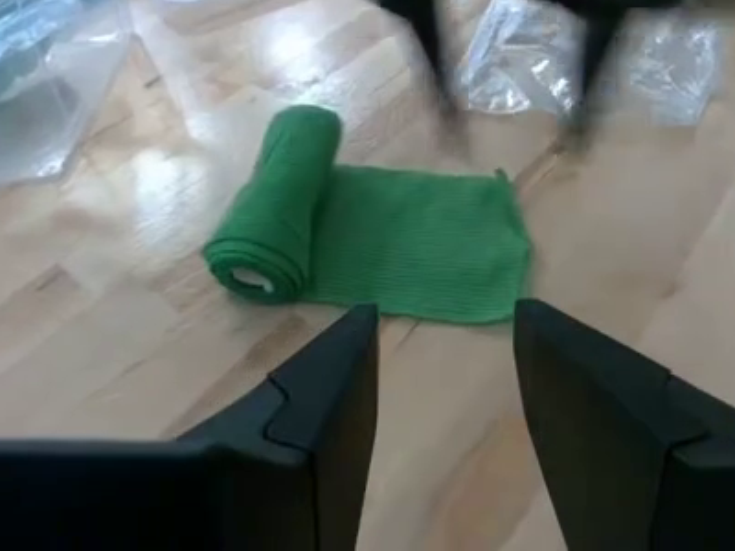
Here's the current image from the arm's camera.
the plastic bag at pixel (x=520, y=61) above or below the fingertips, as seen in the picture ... above
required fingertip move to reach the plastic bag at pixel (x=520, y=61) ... right 8.5 centimetres; up 2.1 centimetres; forward 33.7 centimetres
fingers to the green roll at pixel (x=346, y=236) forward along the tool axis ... 19.7 centimetres
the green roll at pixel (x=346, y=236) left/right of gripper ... left
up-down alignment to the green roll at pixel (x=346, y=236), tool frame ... down 5.7 centimetres
